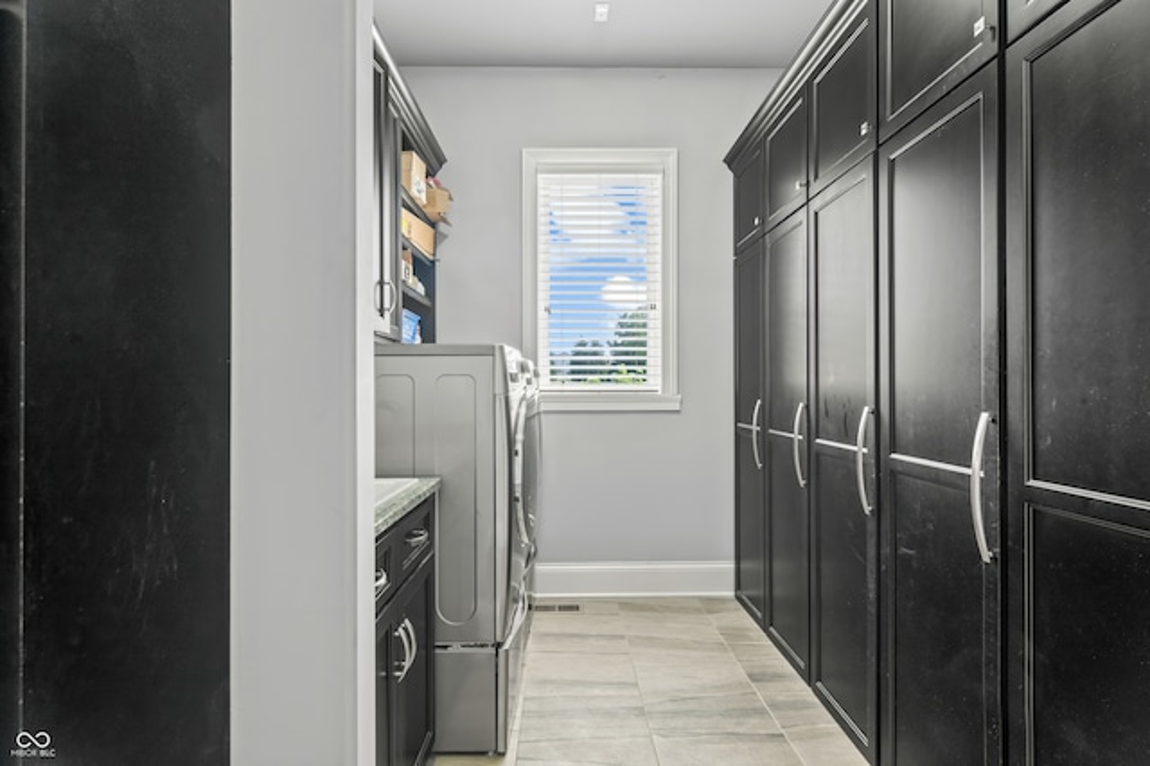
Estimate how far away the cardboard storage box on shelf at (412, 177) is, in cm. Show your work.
Opposite edges: (415, 151), (416, 202)
Actual span: about 22.4 cm
Span in the image = sqrt((416 - 415)^2 + (202 - 151)^2) = 51 px
Focal length: about 760 px
Distance = focal length * actual span / span in the image = 760 * 22.4 / 51 = 333.8 cm
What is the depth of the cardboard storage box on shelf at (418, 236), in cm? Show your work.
Opposite edges: (401, 207), (433, 258)
Actual span: about 28.4 cm
Span in the image = sqrt((433 - 401)^2 + (258 - 207)^2) = 60 px
Distance = focal length * actual span / span in the image = 760 * 28.4 / 60 = 359.7 cm
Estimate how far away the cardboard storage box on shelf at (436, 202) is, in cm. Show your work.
Opposite edges: (437, 187), (437, 222)
Actual span: about 17.8 cm
Span in the image = 222 - 187 = 35 px
Distance = focal length * actual span / span in the image = 760 * 17.8 / 35 = 386.5 cm
